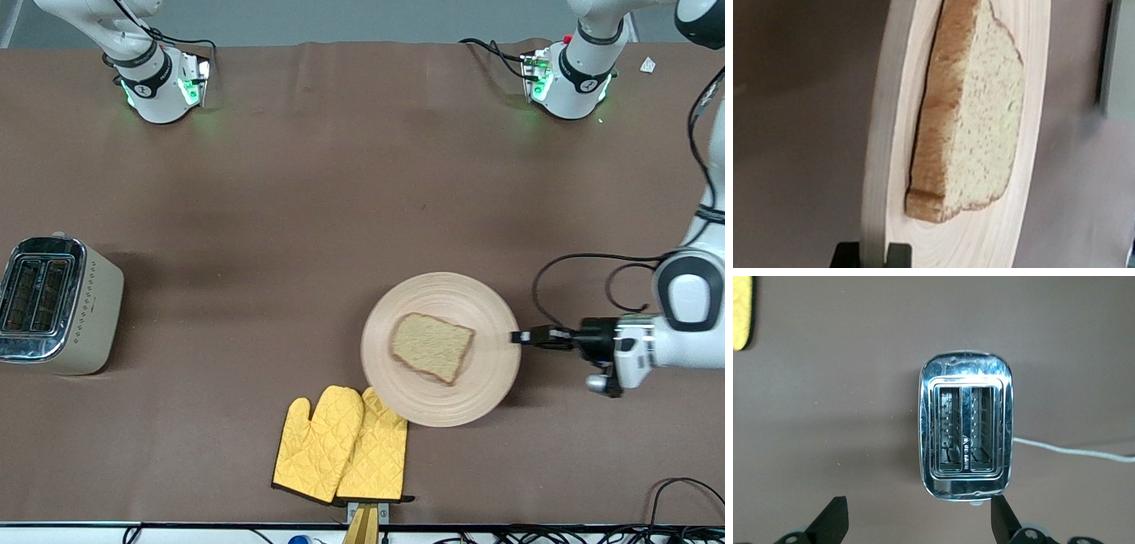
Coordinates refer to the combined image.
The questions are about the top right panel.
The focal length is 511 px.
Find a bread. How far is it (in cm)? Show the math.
Position in the image: (972, 108)
Opposite edges: (953, 217), (989, 0)
Size in pixels = √((989 - 953)² + (217 - 0)²) = 220 px
True size ≈ 8.9 cm
Distance = focal length · true size / size in pixels = 511 · 8.9 / 220 = 20.7 cm
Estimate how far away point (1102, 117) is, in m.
0.996
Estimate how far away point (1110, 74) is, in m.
0.907
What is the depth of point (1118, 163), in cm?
121.5
